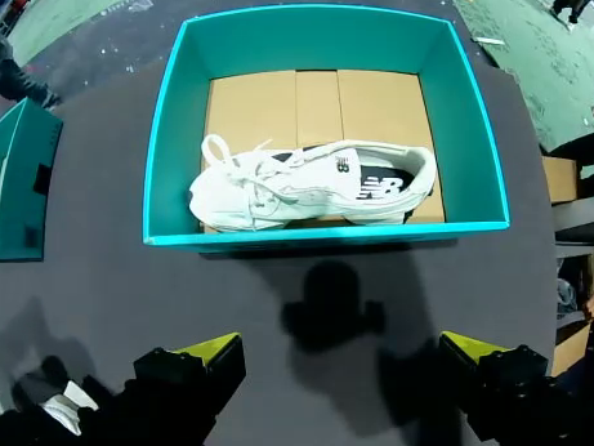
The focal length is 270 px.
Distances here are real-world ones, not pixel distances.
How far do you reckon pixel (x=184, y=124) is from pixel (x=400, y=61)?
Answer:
around 337 mm
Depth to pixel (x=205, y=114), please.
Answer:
around 393 mm
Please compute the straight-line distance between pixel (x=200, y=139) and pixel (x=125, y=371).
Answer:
around 393 mm
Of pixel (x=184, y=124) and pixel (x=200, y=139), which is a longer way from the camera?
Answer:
pixel (x=200, y=139)
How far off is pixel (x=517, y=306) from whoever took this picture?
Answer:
around 334 mm
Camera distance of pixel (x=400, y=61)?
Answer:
around 365 mm
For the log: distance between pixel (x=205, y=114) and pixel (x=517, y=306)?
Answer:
around 604 mm
